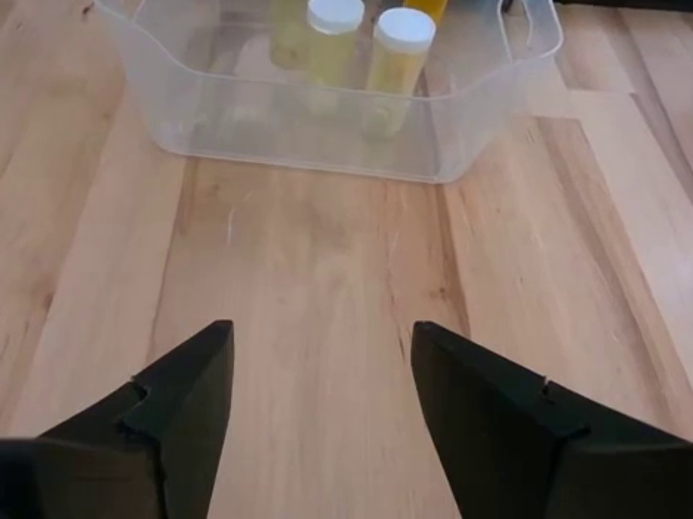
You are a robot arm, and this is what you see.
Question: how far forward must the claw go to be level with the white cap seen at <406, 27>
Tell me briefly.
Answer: About 5.7 inches.

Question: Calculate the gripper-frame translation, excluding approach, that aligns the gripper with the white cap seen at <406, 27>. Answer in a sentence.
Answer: The offset is 1.8 inches to the right and 3.1 inches up.

